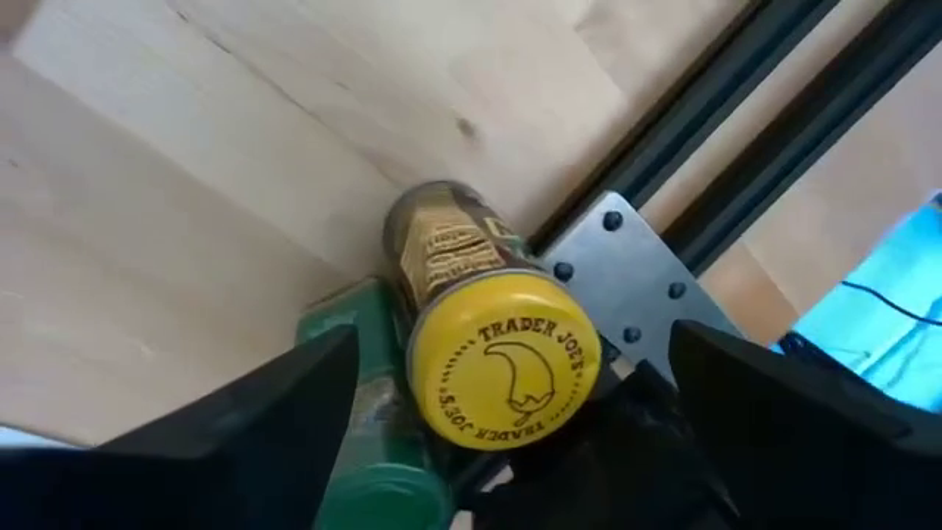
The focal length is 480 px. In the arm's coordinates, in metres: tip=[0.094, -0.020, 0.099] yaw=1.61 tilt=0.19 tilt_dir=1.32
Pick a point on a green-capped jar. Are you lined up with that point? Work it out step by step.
Green-capped jar: at (374, 405)
Going straight down, the gripper lands at: (445, 204)
Offset right in the image ~ -0.034 m
Offset up in the image ~ -0.037 m
Image right, in the arm's axes = (cos(yaw), sin(yaw)) = (cos(1.61), sin(1.61)) = (-0.039, 0.999)
Image up, in the arm's axes = (-sin(yaw), cos(yaw)) = (-0.999, -0.039)
Move = offset right * image right + offset up * image up = -0.034 * (-0.039, 0.999) + (-0.037) * (-0.999, -0.039) = (0.038, -0.033) m
Goal = tip + move = (0.094, -0.020) + (0.038, -0.033) = (0.132, -0.053) m
Distance to move = sqrt(0.038**2 + (-0.033)**2) = 0.050 m
Lined up (within 0.02 m)? 0.050 >= 0.02, so no
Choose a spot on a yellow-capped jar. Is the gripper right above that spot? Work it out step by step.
Yellow-capped jar: at (498, 367)
Going straight down, the gripper lands at: (445, 204)
Offset right in the image ~ -0.002 m
Offset up in the image ~ -0.013 m
Image right, in the arm's axes = (cos(yaw), sin(yaw)) = (cos(1.61), sin(1.61)) = (-0.039, 0.999)
Image up, in the arm's axes = (-sin(yaw), cos(yaw)) = (-0.999, -0.039)
Move = offset right * image right + offset up * image up = -0.002 * (-0.039, 0.999) + (-0.013) * (-0.999, -0.039) = (0.013, -0.001) m
Goal = tip + move = (0.094, -0.020) + (0.013, -0.001) = (0.107, -0.021) m
Distance to move = sqrt(0.013**2 + (-0.001)**2) = 0.013 m
Lined up (within 0.02 m)? 0.013 < 0.02, so yes
